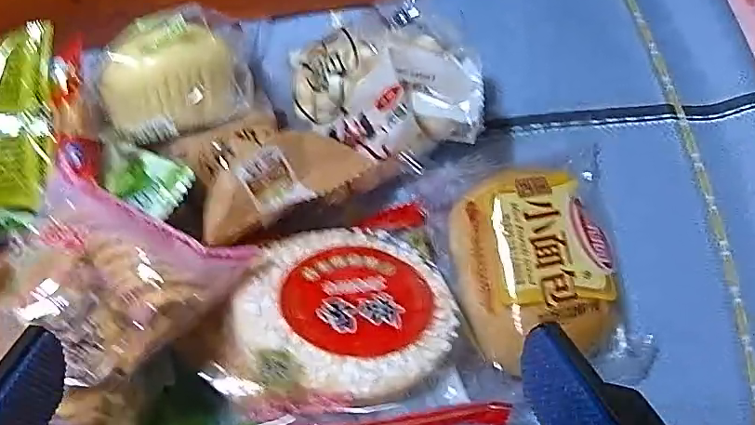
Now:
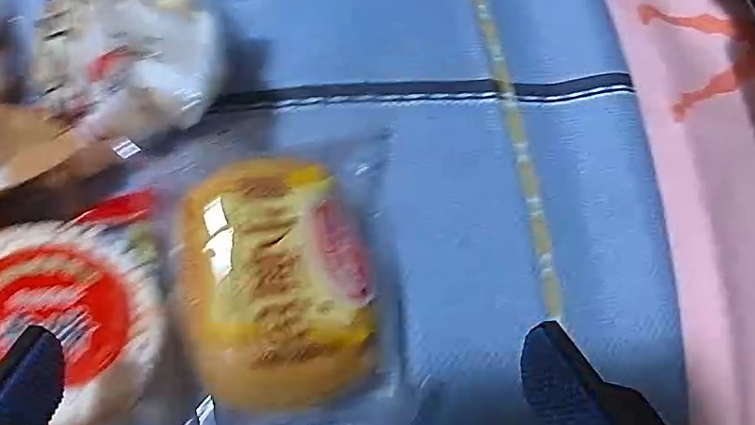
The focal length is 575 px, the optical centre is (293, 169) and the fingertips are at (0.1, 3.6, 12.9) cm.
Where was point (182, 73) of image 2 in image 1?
[450, 103]
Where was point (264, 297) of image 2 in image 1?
[543, 269]
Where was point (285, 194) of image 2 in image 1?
[549, 191]
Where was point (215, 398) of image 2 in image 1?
[504, 355]
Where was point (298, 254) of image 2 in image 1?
[563, 236]
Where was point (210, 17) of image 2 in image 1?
[469, 57]
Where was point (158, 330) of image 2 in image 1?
[452, 307]
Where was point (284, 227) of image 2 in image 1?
[551, 215]
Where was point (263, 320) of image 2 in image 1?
[545, 286]
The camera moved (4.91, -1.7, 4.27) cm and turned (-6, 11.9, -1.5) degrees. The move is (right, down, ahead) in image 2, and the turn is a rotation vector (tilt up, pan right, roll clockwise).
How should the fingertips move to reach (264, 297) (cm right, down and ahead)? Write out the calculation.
Same point in image 1: (543, 269)
Lens distortion: too large to triangulate
Estimated depth ≈ 13.9 cm
Right of the camera = (x - centre x) × depth / focal length = (264 - 293) × 13.9 / 575 = -0.7 cm
Down from the camera = (y - centre y) × depth / focal length = (297 - 169) × 13.9 / 575 = 3.1 cm
Offset = (right, down, depth) - fingertips = (-0.7, 3.1, 13.9) - (0.1, 3.6, 12.9) = (-0.8, -0.5, 1.0) cm
Would the fingertips close on that exact spot? maybe
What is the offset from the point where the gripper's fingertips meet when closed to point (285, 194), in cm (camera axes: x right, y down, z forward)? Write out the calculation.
Same point in image 1: (549, 191)
Lens distortion: too large to triangulate
Estimated depth ≈ 15.0 cm
Right of the camera = (x - centre x) × depth / focal length = (285 - 293) × 15.0 / 575 = -0.2 cm
Down from the camera = (y - centre y) × depth / focal length = (194 - 169) × 15.0 / 575 = 0.7 cm
Offset = (right, down, depth) - fingertips = (-0.2, 0.7, 15.0) - (0.1, 3.6, 12.9) = (-0.3, -2.9, 2.1) cm
Would the fingertips close on that exact spot? no
